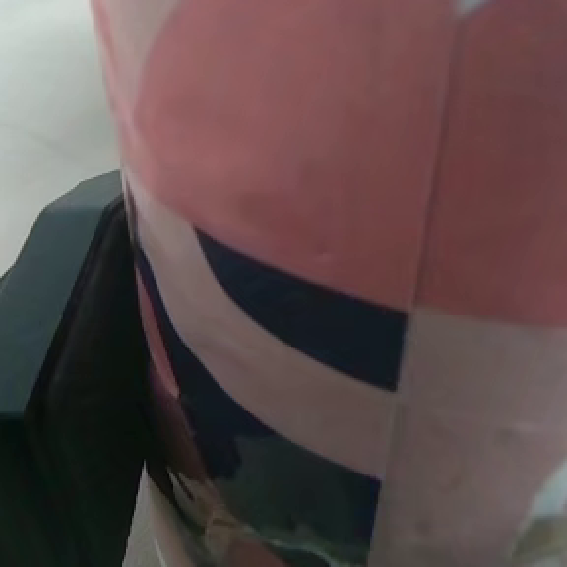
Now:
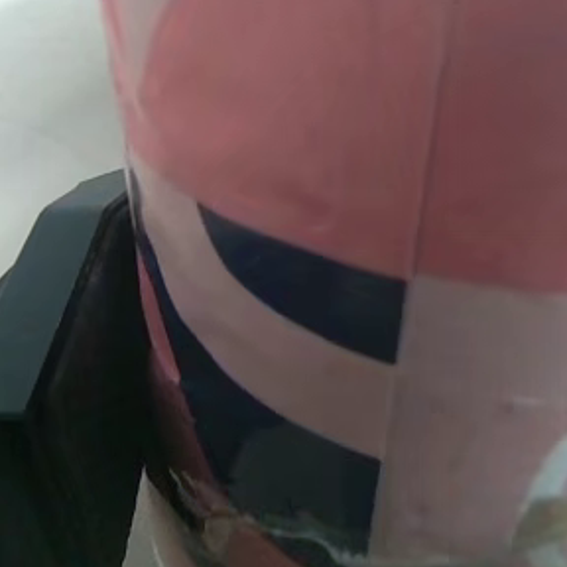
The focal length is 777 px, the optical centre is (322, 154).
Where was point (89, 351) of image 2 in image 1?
on the gripper
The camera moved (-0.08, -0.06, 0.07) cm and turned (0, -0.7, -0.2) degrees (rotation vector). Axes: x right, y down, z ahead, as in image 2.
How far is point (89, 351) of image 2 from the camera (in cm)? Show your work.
Same point in image 1: it moves with the camera, so can't triangulate
Depth by eye ≈ 6.5 cm
